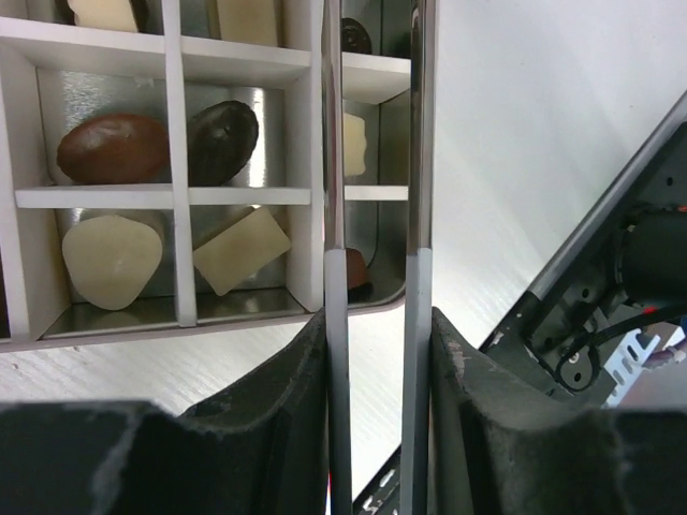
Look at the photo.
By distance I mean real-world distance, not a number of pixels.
What distance separates the spot at (525, 41) from the spot at (98, 134)? A rough figure will do. Spell it out.
Answer:
nine inches
The spot at (317, 398) is it farther from camera than the spot at (98, 134)? Return a boolean.
Answer:
false
Okay, the spot at (525, 41) versus the spot at (42, 120): which one's closer to the camera?
Answer:
the spot at (42, 120)
Is the camera more than 4.5 inches away from the spot at (527, 297)? Return a boolean.
Answer:
true
